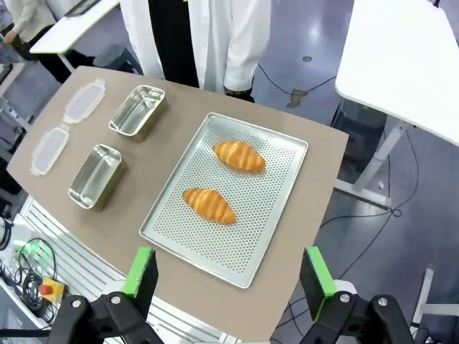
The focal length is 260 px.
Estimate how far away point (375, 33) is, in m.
0.854
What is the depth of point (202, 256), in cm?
59.6
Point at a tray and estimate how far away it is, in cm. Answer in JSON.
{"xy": [251, 216], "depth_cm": 62.1}
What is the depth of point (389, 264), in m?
1.278
